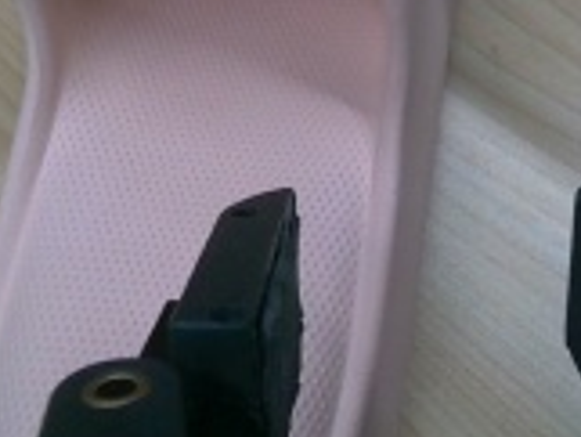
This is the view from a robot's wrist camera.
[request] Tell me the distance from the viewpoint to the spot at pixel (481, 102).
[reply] approximately 19.9 cm
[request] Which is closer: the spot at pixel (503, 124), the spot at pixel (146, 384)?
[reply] the spot at pixel (146, 384)
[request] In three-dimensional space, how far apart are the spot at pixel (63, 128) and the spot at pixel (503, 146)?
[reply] approximately 10.4 cm
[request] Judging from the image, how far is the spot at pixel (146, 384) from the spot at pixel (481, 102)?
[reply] approximately 14.8 cm
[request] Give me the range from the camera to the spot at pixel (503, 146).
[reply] approximately 19.4 cm
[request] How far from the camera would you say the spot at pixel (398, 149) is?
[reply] approximately 16.2 cm
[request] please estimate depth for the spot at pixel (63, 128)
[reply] approximately 17.3 cm
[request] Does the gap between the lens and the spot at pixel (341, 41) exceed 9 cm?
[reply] yes
